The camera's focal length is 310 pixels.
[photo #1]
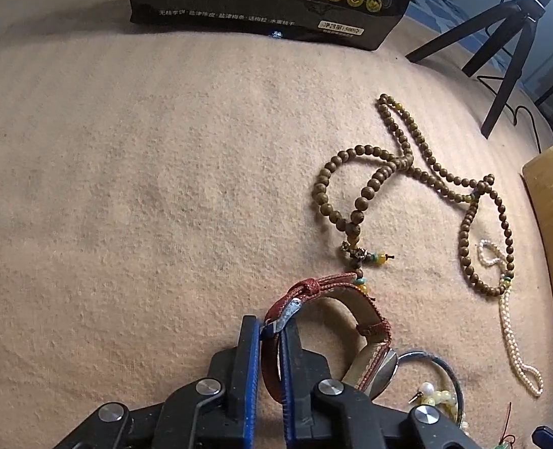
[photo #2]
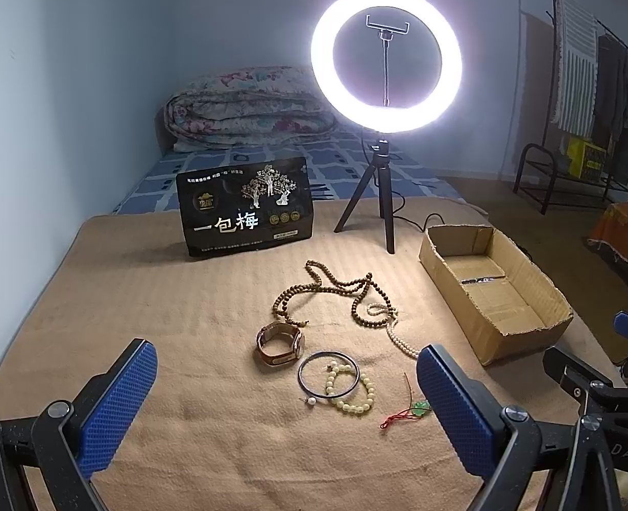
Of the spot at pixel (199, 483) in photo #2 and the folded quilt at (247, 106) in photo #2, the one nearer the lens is the spot at pixel (199, 483) in photo #2.
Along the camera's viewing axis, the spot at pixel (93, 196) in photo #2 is 64.9 cm out.
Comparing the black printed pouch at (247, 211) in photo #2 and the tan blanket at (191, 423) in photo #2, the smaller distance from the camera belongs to the tan blanket.
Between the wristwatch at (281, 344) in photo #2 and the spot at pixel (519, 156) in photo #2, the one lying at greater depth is the spot at pixel (519, 156) in photo #2.
